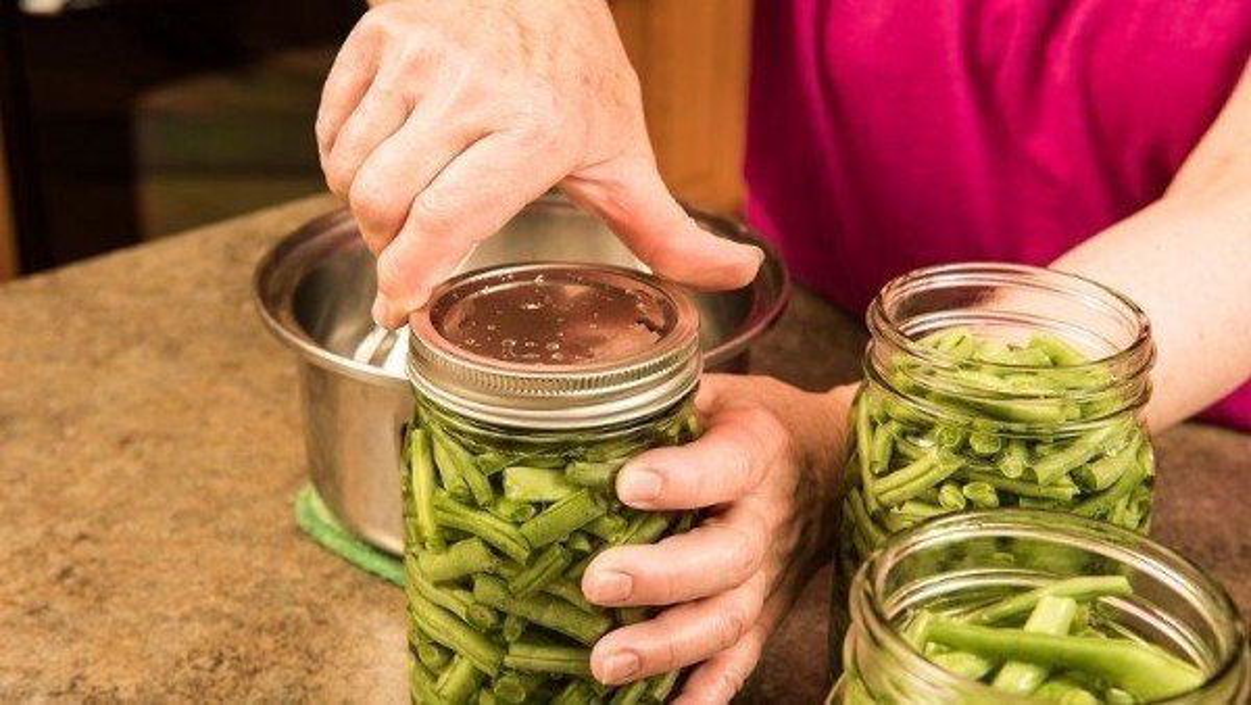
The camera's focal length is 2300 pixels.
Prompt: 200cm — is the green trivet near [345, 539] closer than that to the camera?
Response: yep

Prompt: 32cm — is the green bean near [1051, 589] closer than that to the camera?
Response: nope

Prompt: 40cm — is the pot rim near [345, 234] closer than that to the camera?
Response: nope

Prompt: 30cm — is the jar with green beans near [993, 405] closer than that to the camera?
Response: nope

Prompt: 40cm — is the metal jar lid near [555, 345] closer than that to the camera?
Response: nope

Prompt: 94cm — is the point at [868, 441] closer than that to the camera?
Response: yep

